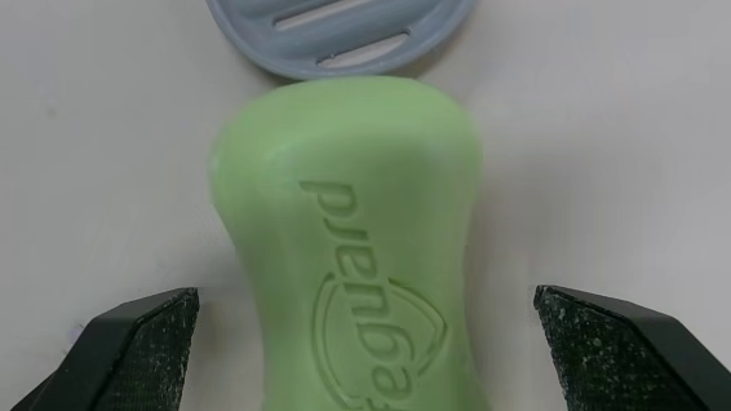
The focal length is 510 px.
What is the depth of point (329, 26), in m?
0.10
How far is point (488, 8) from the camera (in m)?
0.11
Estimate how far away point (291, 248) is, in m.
0.08
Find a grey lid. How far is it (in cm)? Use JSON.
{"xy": [397, 7], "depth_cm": 10.0}
